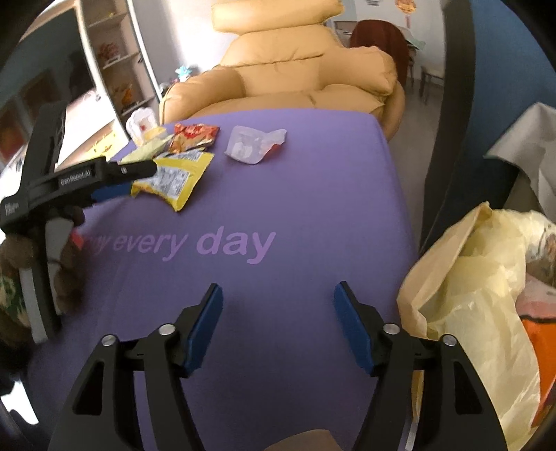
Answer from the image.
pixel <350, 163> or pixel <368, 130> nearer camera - Pixel <350, 163>
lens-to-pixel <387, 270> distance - 12.6 centimeters
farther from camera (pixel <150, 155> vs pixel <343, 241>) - Pixel <150, 155>
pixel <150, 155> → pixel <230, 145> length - 12.9 centimeters
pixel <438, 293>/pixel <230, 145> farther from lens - Pixel <230, 145>
